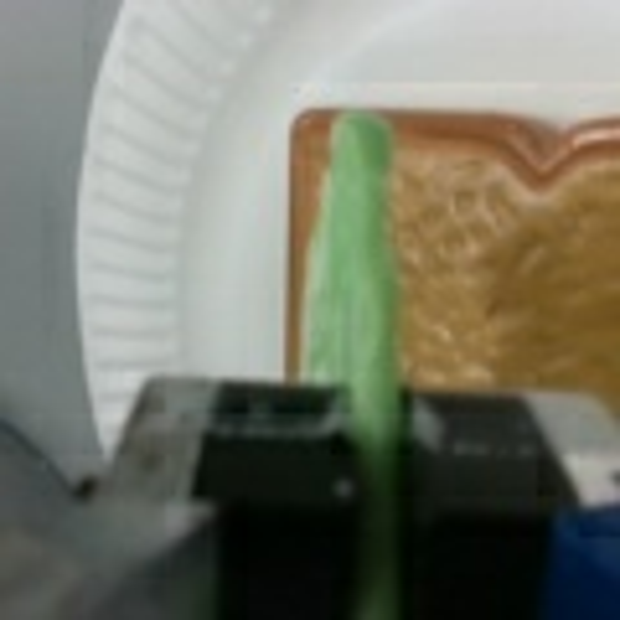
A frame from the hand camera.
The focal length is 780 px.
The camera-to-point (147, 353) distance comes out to 20.7cm.
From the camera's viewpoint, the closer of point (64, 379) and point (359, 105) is point (359, 105).
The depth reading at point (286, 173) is 17.9cm.
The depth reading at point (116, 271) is 20.4cm.
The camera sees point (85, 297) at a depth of 21.0cm.
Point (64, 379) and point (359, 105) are 15.3cm apart.
